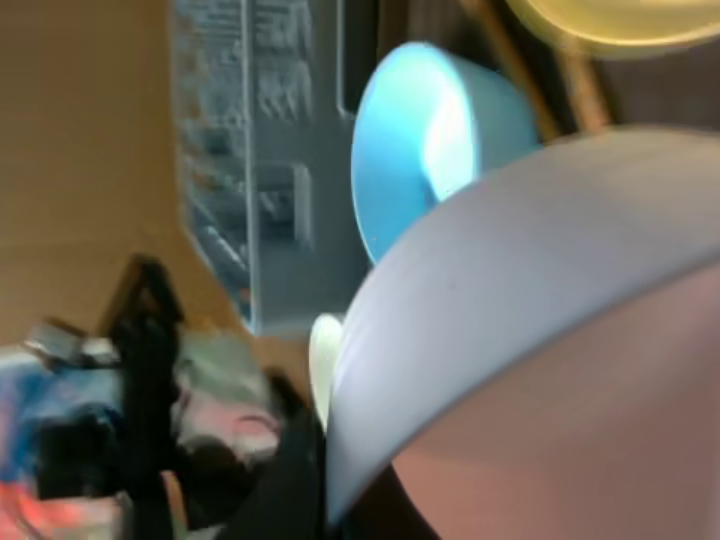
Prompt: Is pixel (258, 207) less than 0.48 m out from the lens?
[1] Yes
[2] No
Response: 1

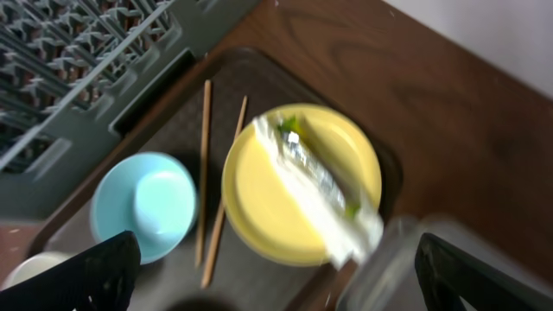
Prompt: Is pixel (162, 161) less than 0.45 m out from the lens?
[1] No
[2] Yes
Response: 2

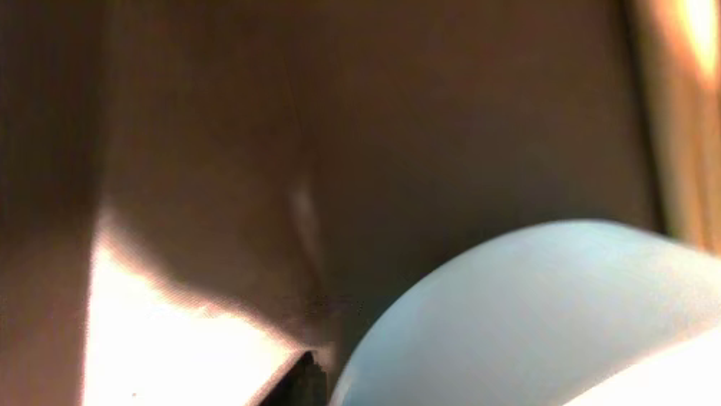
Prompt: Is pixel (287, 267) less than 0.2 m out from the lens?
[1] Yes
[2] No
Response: 1

